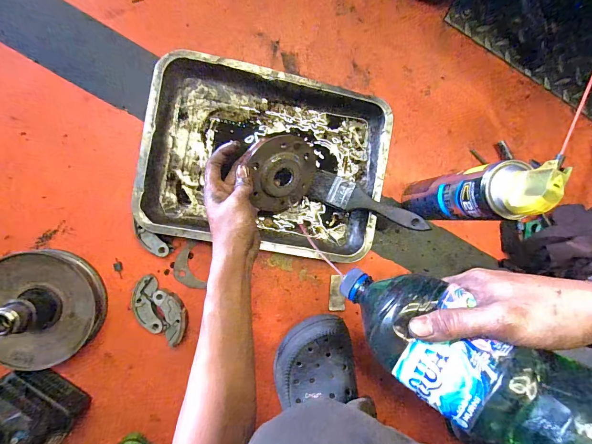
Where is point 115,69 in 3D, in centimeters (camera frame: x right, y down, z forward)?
(-27.0, -22.8, 46.6)

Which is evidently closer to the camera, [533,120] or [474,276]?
[474,276]

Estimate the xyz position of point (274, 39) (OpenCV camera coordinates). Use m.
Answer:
(-0.033, -0.286, 0.489)

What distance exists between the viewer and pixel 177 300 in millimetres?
473

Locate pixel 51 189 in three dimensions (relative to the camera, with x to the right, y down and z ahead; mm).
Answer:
(-367, -49, 468)

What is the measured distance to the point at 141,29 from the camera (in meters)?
0.468

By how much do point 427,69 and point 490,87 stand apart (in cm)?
11.4

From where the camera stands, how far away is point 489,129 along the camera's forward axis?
529 mm

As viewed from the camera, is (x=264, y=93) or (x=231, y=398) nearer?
(x=231, y=398)

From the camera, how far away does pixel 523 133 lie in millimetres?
531

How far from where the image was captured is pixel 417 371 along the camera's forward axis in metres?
0.246

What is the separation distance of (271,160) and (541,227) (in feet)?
1.521

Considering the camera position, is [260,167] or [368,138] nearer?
[260,167]

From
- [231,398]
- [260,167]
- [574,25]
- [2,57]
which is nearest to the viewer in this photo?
[231,398]

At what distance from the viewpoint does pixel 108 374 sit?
1.557ft

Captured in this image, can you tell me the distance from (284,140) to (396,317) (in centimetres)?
25.5

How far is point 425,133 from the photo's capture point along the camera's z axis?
51.6 centimetres

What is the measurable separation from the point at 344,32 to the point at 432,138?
222 millimetres

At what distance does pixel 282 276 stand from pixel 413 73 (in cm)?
39.4

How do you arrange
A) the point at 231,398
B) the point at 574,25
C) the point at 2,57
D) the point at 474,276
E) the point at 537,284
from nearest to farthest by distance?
the point at 537,284
the point at 474,276
the point at 231,398
the point at 2,57
the point at 574,25

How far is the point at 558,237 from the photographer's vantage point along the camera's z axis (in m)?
0.484

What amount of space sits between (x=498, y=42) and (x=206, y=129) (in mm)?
500

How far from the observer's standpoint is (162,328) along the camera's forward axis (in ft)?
1.522
